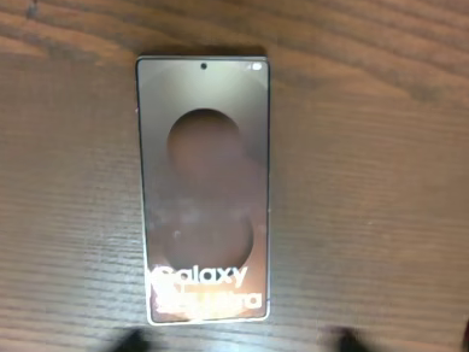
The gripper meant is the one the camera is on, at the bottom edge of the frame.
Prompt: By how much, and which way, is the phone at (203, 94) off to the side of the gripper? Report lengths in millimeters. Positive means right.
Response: -23

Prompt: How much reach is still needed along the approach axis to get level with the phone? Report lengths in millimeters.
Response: 169

